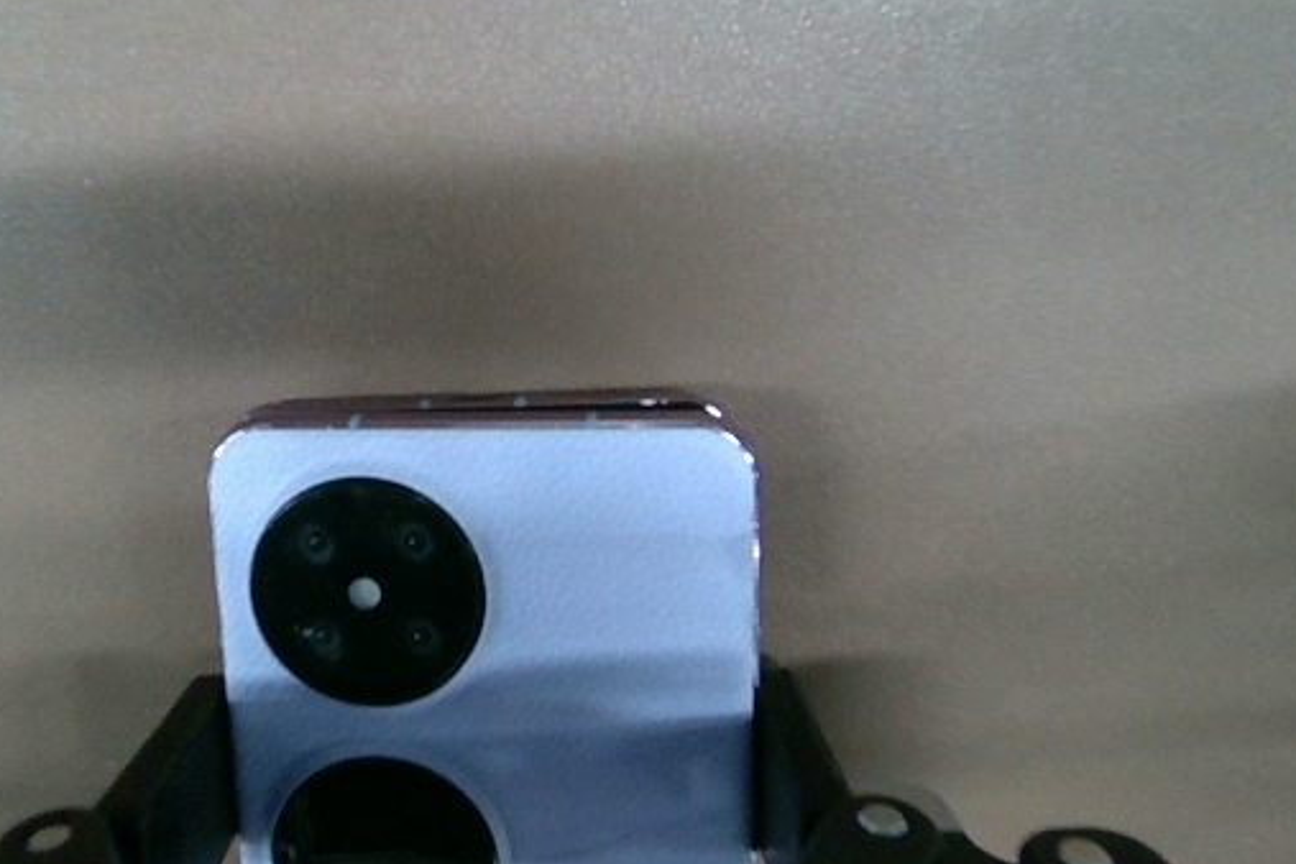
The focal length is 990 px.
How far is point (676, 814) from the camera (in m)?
0.129
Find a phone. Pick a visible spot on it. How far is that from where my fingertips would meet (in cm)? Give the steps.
Where the fingertips would meet: pixel (495, 704), depth: about 16.4 cm
Phone: pixel (489, 596), depth: about 12.6 cm
Ahead = object depth - fingertip depth = 12.6 - 16.4 = -3.8 cm
Right of the fingertips: about 0.2 cm
Down from the fingertips: about -2.7 cm
Distance = sqrt(ahead^2 + right^2 + down^2) = sqrt((-3.8)^2 + 0.2^2 + (-2.7)^2) = 4.7 cm
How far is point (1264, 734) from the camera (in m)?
0.153
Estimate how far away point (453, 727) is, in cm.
12.8
